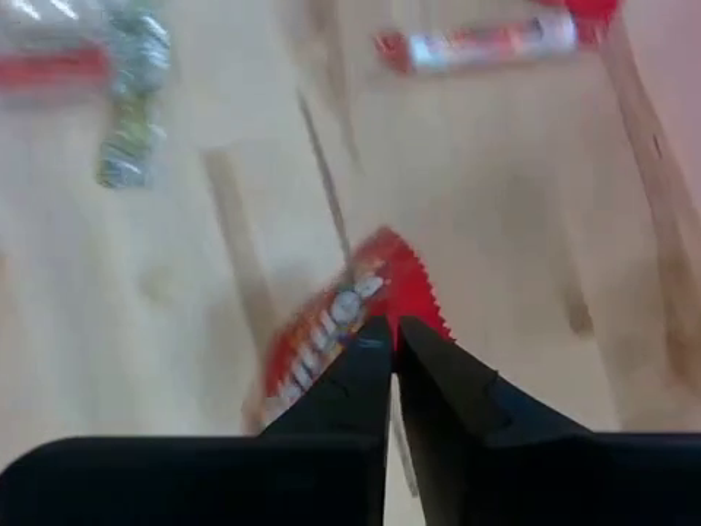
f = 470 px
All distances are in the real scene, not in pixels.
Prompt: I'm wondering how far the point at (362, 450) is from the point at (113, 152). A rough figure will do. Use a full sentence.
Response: The segment joining the point at (113, 152) and the point at (362, 450) has a length of 19 cm.

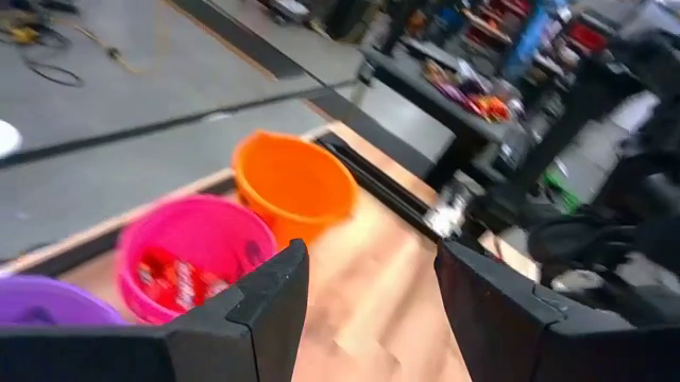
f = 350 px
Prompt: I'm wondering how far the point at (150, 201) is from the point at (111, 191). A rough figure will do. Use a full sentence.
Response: The segment joining the point at (111, 191) and the point at (150, 201) has a length of 15 cm.

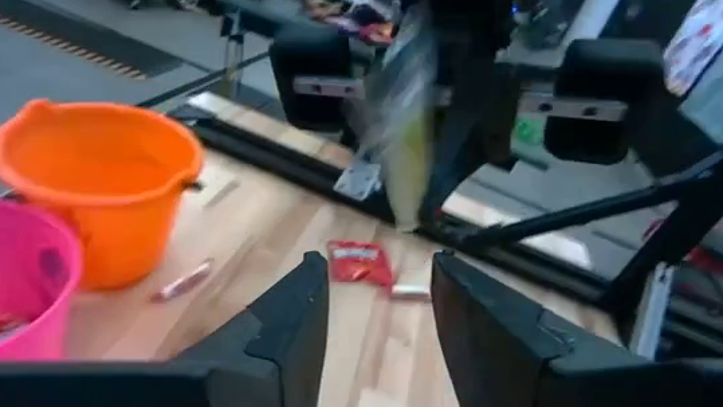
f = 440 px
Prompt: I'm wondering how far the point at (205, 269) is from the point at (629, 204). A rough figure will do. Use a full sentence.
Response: The segment joining the point at (629, 204) and the point at (205, 269) has a length of 53 cm.

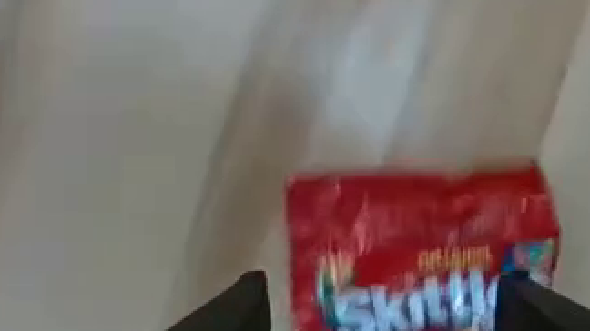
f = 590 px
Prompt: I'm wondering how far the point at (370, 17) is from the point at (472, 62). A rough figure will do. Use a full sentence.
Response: The segment joining the point at (472, 62) and the point at (370, 17) has a length of 3 cm.

